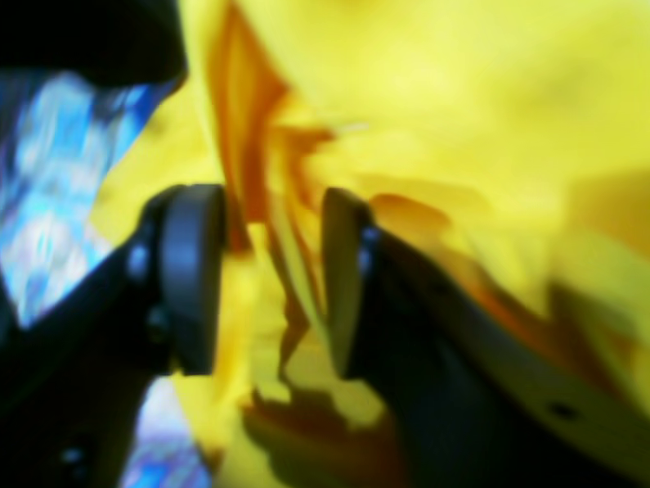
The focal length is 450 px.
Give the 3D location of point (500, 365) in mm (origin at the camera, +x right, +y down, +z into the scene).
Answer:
(24, 17, 65)

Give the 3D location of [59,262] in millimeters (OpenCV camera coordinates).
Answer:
(-148, 10, 232)

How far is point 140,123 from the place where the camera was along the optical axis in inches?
8.65

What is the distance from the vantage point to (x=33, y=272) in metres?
0.238

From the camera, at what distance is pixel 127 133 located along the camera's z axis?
0.730 feet

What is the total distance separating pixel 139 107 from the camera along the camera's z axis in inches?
8.68

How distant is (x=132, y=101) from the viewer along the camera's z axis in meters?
0.222

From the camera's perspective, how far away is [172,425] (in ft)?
0.655

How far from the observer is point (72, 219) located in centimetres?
23.2

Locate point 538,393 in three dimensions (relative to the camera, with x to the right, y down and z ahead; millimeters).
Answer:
(27, 19, 61)

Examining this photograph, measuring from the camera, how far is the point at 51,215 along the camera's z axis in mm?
237

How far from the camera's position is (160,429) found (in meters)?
0.201
